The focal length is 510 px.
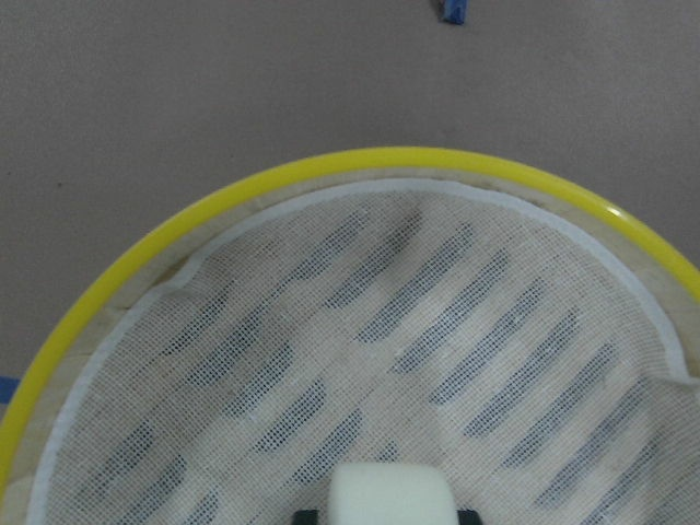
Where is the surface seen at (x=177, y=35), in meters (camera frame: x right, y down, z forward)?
(-0.071, -0.095, 0.210)

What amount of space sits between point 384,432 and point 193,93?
15.1 cm

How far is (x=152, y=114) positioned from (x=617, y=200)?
191 mm

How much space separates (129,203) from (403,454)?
0.459ft

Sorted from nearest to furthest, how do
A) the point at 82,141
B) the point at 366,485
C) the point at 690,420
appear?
the point at 366,485, the point at 690,420, the point at 82,141

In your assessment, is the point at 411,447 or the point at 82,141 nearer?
the point at 411,447

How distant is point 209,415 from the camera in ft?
0.535

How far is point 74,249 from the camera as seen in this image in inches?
7.80

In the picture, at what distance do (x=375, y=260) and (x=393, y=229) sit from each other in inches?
0.48

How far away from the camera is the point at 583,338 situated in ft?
0.553

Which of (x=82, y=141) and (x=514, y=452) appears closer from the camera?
(x=514, y=452)

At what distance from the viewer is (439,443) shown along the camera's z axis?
0.165 meters

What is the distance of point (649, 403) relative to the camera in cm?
16.4

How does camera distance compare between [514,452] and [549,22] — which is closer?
[514,452]

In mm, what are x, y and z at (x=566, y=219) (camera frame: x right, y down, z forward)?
(66, -14, 154)

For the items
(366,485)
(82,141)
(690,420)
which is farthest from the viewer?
(82,141)

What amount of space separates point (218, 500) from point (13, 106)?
174 millimetres

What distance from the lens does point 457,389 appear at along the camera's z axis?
168 millimetres

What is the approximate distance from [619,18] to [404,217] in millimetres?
142

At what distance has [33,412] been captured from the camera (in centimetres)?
13.0

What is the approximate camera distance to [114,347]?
0.493ft

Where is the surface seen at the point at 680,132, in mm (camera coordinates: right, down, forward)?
(137, -55, 209)

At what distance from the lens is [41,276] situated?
0.644 feet
